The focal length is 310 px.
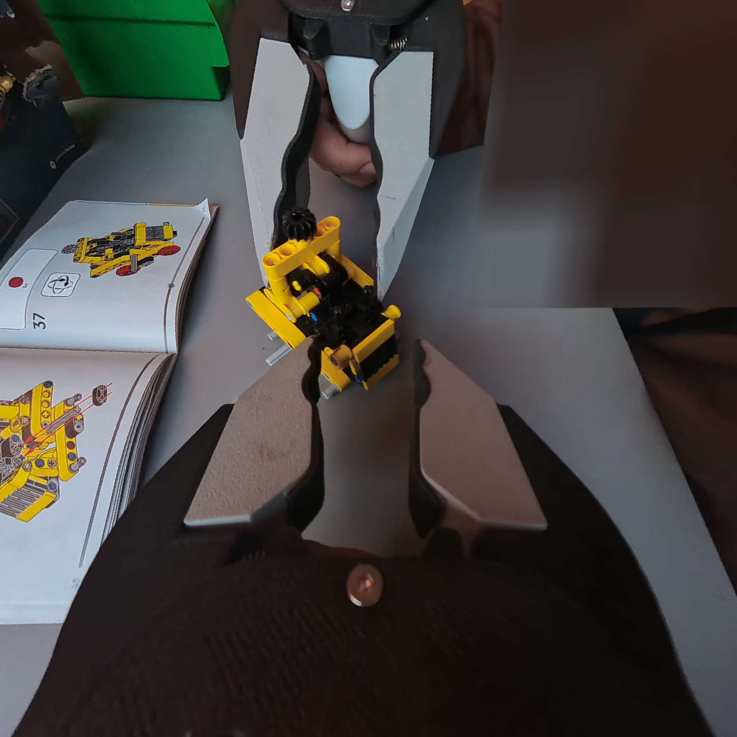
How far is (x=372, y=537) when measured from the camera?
5.65 inches

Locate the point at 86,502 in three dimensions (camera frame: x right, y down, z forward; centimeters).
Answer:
(-12.0, 5.7, 13.2)

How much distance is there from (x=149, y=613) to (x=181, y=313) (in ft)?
0.540

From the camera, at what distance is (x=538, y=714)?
38 millimetres

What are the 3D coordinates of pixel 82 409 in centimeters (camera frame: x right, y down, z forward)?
(-13.2, 1.9, 14.2)

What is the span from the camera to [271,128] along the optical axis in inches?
5.32

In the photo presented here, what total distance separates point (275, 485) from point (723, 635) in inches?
8.12

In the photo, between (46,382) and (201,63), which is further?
(201,63)

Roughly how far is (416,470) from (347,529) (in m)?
0.090

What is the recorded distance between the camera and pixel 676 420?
0.166 metres

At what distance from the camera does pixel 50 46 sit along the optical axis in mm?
218

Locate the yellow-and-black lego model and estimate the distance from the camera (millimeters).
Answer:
[325, 307], 144 millimeters

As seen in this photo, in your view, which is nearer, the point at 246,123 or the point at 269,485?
the point at 269,485

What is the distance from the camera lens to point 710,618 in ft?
0.446

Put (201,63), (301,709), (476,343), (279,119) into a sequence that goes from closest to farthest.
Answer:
1. (301,709)
2. (279,119)
3. (476,343)
4. (201,63)

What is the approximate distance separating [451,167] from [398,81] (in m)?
0.140

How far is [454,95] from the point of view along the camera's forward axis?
130 mm

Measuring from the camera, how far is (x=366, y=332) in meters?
0.141
